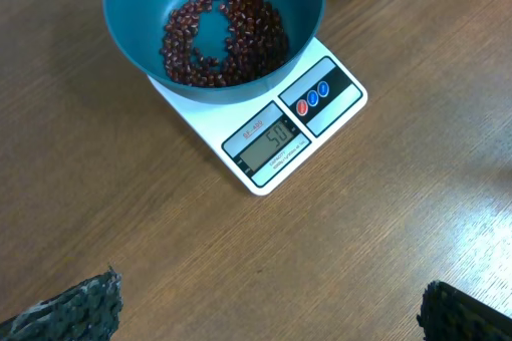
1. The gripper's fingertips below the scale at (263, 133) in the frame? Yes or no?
yes
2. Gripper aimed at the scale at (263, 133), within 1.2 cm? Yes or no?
no
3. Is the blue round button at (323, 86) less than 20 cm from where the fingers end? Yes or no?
no
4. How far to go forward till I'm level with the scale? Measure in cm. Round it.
23 cm
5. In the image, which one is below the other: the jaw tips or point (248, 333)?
point (248, 333)
